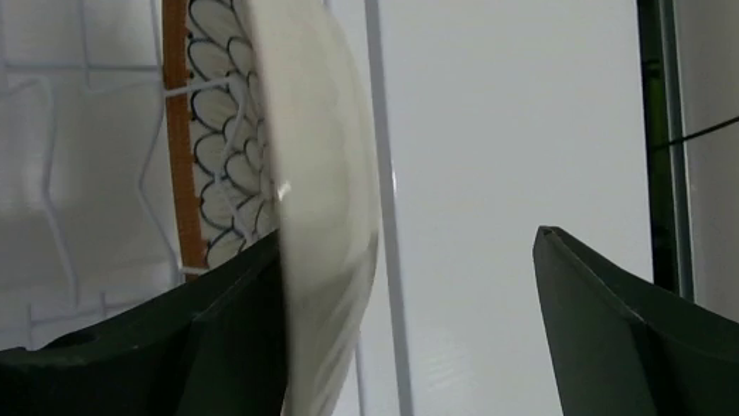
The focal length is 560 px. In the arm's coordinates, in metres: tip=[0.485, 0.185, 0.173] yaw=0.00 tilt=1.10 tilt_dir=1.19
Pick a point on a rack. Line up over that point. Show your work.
Rack: at (14, 75)
Going straight down, the gripper lands at: (210, 230)
Error right in the picture ~ -0.091 m
Error up in the picture ~ 0.070 m
Picture right, in the arm's axes = (cos(yaw), sin(yaw)) = (cos(0.00), sin(0.00)) = (1.000, 0.000)
Picture up, in the arm's axes = (-sin(yaw), cos(yaw)) = (0.000, 1.000)
Move = error right * picture right + error up * picture up = -0.091 * (1.000, 0.000) + 0.070 * (0.000, 1.000) = (-0.091, 0.070) m
Goal = tip + move = (0.485, 0.185) + (-0.091, 0.070) = (0.394, 0.255) m
Length of the move = sqrt((-0.091)**2 + 0.070**2) = 0.115 m
Lined up before moving (within 0.02 m)? 0.115 >= 0.02, so no
